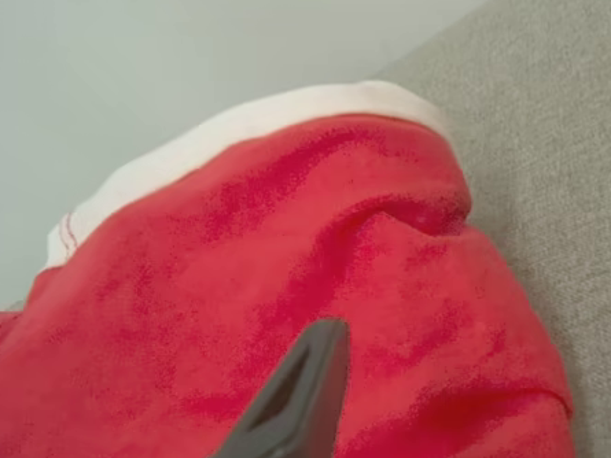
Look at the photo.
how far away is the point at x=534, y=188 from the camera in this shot Roughly 0.145 metres from the viewpoint.
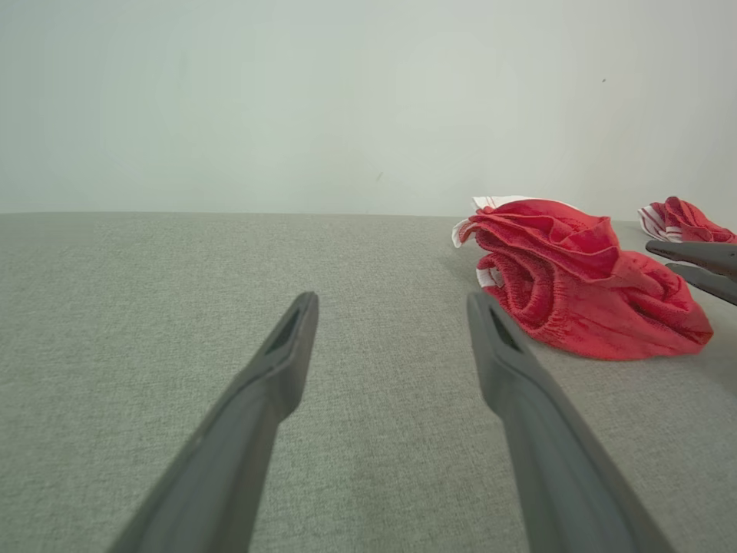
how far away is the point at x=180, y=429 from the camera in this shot Roughly 0.177 metres from the viewpoint.
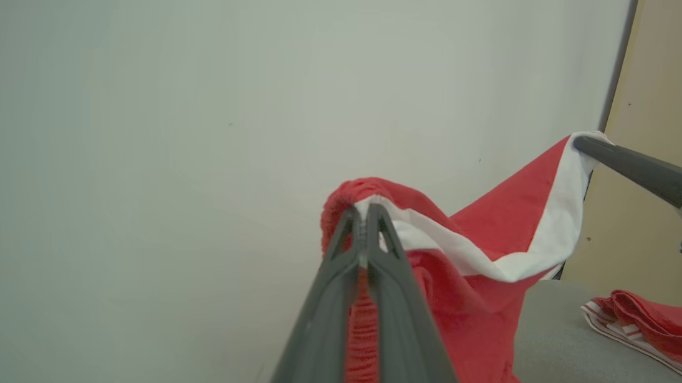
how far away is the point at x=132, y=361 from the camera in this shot Roughly 0.198 metres from the viewpoint.
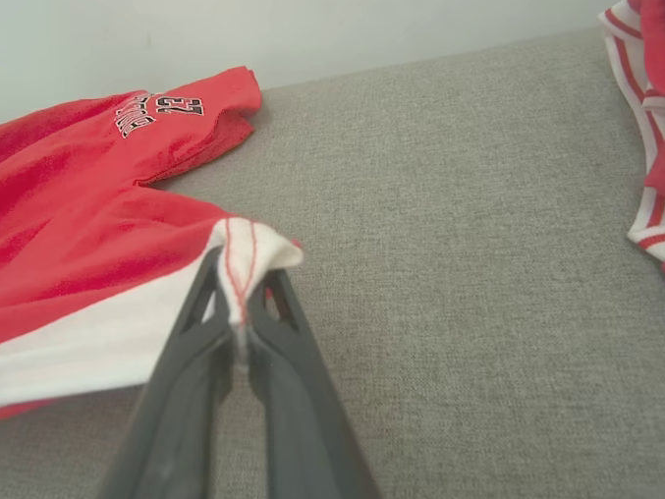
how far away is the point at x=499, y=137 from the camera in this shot Roughly 0.206 metres from the viewpoint.
